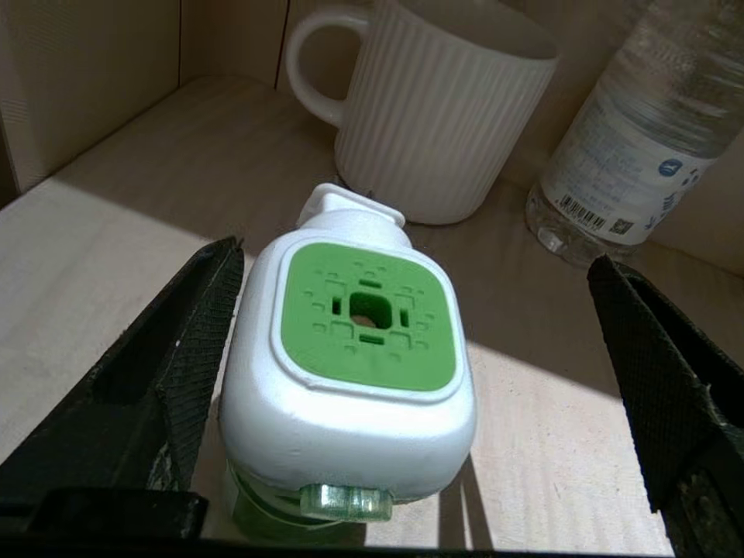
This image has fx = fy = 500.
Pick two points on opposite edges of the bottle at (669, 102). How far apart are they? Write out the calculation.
Physical span ≈ 6.8 cm
Edges: (615, 54), (723, 150)
Span in pixels = √((723 - 615)² + (150 - 54)²) = 144 px
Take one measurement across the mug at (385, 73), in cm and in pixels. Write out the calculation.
Physical span ≈ 11.9 cm
Edges: (297, 25), (514, 143)
Span in pixels = √((514 - 297)² + (143 - 25)²) = 247 px
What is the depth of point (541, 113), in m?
0.298
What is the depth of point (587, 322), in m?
0.256
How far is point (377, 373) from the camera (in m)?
0.090
